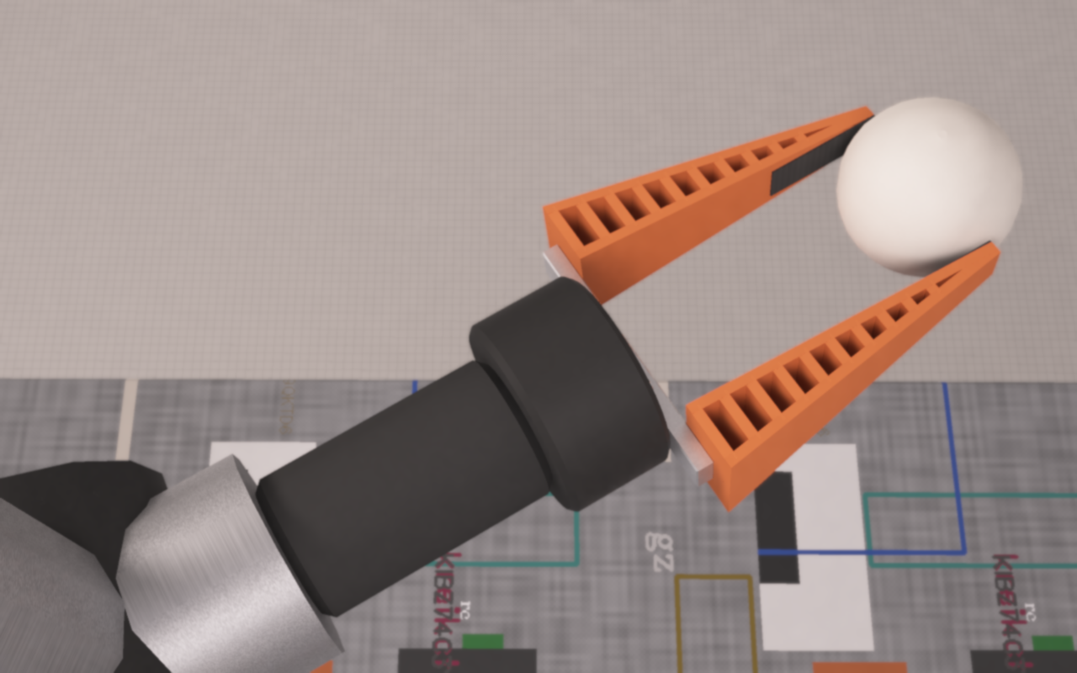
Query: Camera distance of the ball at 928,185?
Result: around 16.1 in
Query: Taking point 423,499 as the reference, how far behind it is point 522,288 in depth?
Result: around 39.8 in
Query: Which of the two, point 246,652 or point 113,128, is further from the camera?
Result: point 113,128
